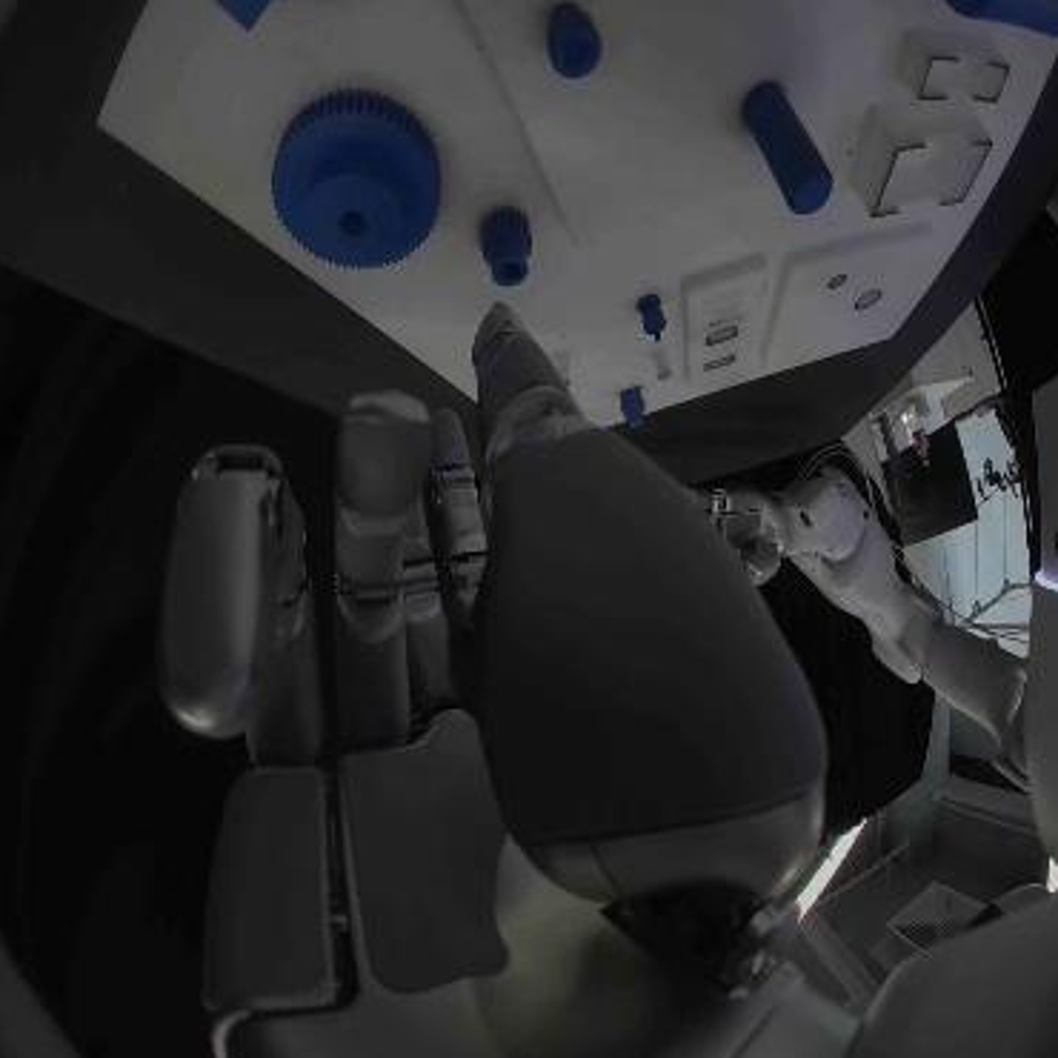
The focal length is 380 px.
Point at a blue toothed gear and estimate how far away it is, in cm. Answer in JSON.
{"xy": [356, 175], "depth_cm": 9.7}
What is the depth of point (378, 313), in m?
0.182
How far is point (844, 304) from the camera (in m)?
0.213
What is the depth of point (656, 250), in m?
0.175
